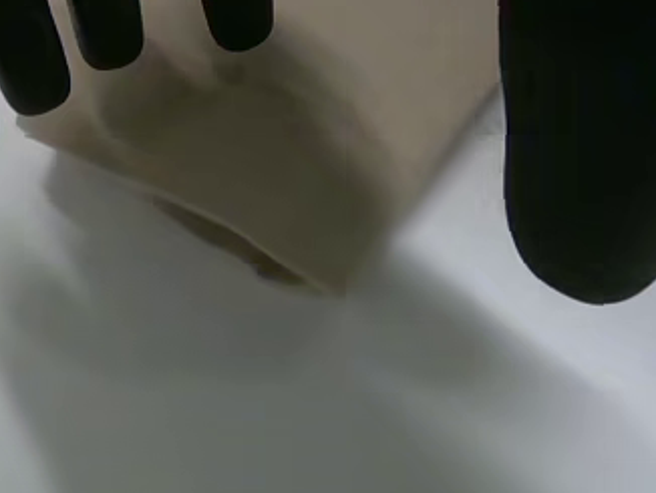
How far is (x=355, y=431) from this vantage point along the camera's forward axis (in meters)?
0.15

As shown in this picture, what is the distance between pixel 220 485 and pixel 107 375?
3.8cm

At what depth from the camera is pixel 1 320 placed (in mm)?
187

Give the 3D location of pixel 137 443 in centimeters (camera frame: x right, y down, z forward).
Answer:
(-3.9, 4.0, 15.8)

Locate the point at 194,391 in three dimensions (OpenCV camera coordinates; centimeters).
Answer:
(-2.8, 3.0, 16.3)

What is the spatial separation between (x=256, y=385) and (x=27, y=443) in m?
0.05

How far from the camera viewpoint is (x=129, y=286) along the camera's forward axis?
7.29 inches

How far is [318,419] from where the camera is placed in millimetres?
156

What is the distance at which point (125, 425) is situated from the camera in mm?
161

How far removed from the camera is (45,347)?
0.586 ft

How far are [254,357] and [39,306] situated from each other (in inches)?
2.35

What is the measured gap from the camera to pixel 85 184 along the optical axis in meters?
0.21

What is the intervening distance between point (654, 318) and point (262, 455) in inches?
3.11

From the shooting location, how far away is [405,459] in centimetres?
14.9

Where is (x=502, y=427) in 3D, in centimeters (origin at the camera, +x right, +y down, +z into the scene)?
(3.1, 3.3, 15.0)

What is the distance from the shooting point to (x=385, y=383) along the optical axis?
0.519ft
